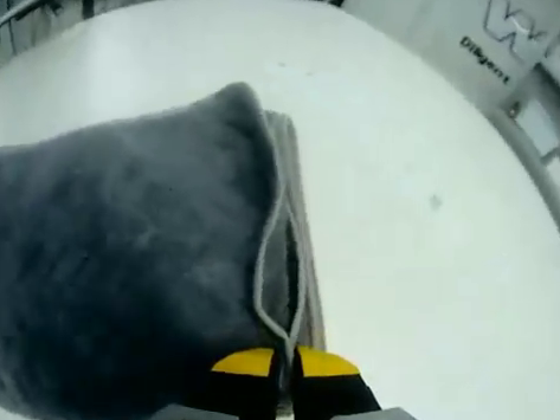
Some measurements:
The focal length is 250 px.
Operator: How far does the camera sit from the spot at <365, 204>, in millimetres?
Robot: About 183 millimetres.
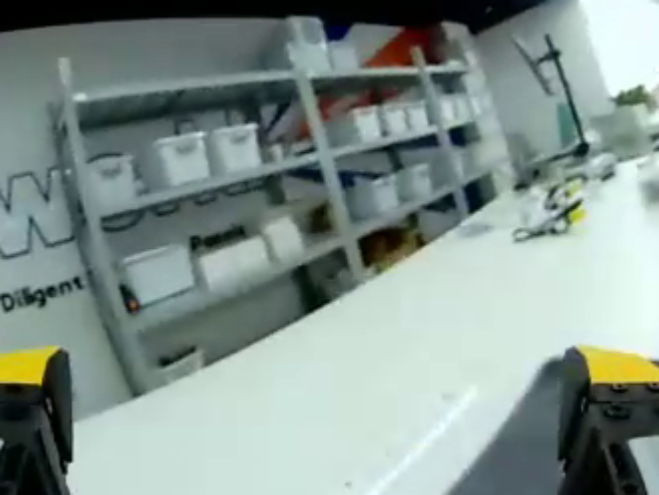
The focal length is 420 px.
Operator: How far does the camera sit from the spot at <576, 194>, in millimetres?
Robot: About 1403 millimetres.
